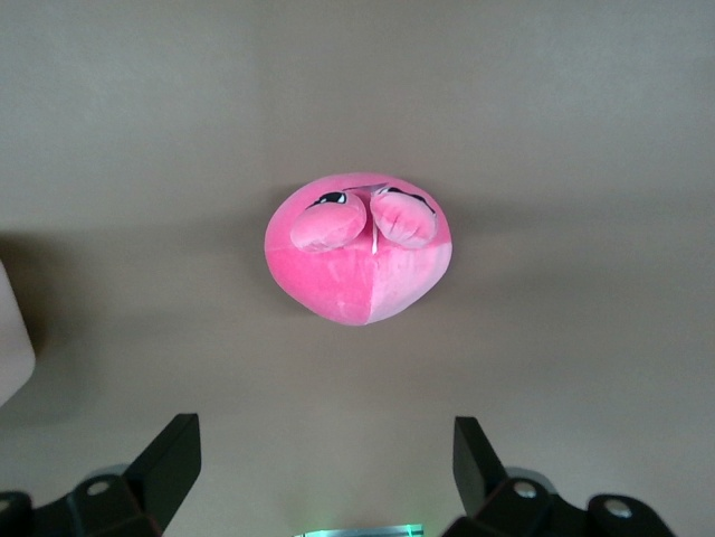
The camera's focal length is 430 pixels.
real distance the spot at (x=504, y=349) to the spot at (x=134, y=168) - 48.7cm
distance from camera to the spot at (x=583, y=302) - 53.8cm
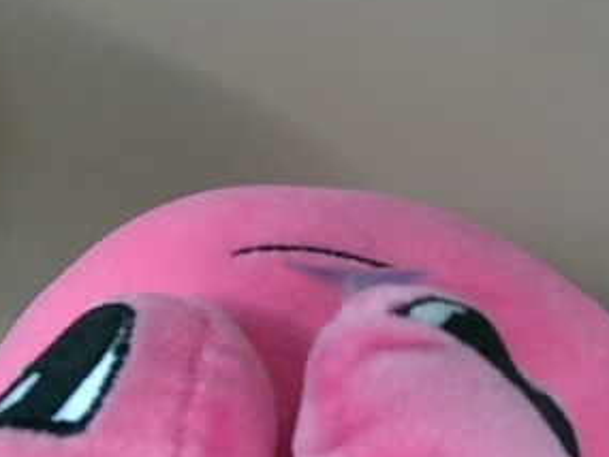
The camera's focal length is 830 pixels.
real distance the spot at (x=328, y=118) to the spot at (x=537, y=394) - 31.0cm
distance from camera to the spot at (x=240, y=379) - 11.4cm
